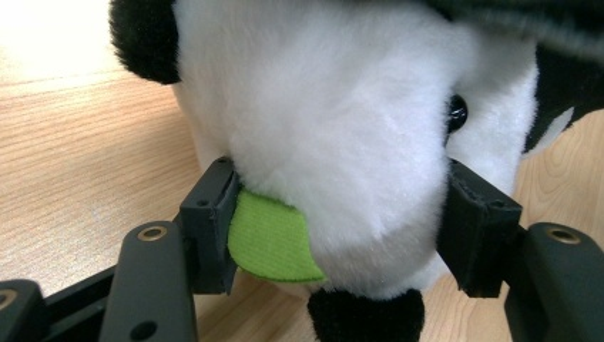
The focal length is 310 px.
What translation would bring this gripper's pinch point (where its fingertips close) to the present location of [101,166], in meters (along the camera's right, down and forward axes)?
(-0.089, -0.010, 0.009)

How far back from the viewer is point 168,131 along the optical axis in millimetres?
142

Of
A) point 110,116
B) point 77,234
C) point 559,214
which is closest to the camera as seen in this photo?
point 77,234

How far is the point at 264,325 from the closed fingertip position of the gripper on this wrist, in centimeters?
5.6

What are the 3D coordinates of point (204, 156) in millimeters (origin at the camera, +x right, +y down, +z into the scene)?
(-38, -6, 122)

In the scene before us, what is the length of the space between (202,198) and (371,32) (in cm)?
6.0

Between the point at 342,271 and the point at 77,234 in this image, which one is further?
the point at 77,234

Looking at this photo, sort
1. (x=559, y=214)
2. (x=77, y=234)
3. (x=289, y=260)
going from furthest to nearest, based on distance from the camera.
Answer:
(x=559, y=214) → (x=77, y=234) → (x=289, y=260)

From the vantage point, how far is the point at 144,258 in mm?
60

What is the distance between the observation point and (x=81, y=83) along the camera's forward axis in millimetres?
137

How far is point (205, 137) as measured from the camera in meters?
0.113

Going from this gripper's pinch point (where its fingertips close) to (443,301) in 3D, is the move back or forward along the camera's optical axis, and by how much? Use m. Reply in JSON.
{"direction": "forward", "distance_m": 0.039}

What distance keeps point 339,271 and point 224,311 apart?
58mm

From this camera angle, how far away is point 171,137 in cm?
14.1

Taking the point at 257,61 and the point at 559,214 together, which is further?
the point at 559,214

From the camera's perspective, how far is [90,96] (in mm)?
136

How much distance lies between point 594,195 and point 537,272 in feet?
1.003

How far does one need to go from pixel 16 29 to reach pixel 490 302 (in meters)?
0.267

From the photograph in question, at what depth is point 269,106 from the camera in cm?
8.8

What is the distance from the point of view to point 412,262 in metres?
0.082

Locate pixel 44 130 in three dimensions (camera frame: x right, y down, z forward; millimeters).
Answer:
(-102, -16, 121)

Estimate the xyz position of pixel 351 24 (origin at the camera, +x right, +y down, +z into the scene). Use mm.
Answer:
(13, -38, 80)

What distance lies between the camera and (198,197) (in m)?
0.074

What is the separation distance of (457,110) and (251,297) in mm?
98

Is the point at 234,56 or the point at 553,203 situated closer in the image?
the point at 234,56

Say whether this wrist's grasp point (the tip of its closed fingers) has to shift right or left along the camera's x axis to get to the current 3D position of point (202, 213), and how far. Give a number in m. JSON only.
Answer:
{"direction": "left", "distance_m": 0.032}

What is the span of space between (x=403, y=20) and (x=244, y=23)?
42 millimetres
